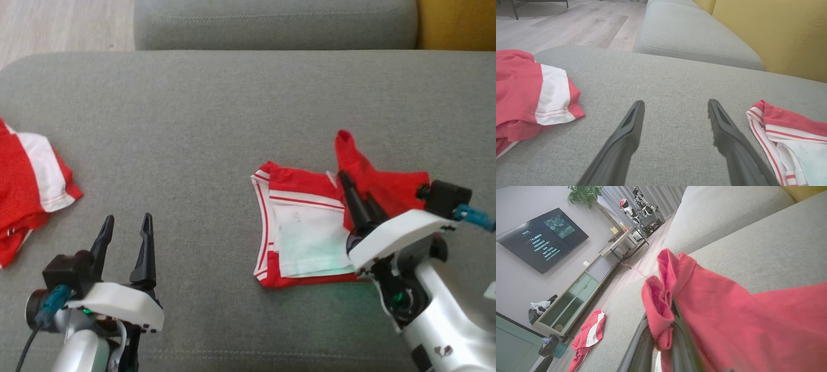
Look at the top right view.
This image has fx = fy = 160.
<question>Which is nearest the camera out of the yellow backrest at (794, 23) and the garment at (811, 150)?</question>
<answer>The garment</answer>
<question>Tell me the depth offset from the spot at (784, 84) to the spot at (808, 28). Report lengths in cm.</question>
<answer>13.1 cm</answer>
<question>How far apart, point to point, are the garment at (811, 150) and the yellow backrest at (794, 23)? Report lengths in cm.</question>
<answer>59.5 cm</answer>
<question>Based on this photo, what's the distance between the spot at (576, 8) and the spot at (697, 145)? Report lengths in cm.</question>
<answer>253.4 cm</answer>
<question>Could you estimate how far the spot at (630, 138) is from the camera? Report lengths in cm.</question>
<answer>8.2 cm</answer>
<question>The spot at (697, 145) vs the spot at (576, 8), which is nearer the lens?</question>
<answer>The spot at (697, 145)</answer>
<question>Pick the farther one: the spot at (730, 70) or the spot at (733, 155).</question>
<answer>The spot at (730, 70)</answer>
